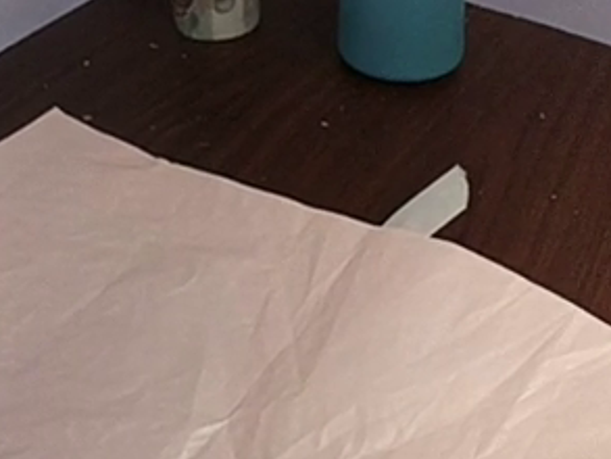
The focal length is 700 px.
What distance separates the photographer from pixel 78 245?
0.391 meters

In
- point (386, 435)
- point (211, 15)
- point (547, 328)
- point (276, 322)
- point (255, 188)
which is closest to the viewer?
point (386, 435)

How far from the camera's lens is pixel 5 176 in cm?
43.9

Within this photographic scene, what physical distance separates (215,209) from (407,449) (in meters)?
0.188

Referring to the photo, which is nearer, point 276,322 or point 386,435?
point 386,435

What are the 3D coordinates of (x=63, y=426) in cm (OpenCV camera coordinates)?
(-11.0, 9.1, 30.0)

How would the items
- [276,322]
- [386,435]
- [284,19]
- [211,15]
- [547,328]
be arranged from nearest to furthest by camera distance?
[386,435] → [547,328] → [276,322] → [211,15] → [284,19]

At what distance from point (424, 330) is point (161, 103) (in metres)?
0.282

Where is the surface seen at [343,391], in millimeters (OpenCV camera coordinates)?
(17, 71, 303)

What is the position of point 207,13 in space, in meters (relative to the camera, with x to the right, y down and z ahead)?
(-0.078, -0.177, 0.551)

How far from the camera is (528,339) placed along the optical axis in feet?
1.018

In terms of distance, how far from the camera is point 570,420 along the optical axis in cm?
28.5

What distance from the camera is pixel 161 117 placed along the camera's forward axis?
0.488 m

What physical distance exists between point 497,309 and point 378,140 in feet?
0.580

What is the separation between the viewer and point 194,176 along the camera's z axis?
431mm

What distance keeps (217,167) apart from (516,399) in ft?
0.785

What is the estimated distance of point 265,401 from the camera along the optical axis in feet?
1.006

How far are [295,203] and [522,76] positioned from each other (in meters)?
0.245

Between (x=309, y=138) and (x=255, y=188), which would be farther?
(x=309, y=138)

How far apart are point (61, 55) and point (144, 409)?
37.6 cm

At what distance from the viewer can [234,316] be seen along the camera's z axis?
0.347 metres

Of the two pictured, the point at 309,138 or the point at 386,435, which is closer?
the point at 386,435

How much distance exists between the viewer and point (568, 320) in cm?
31.3
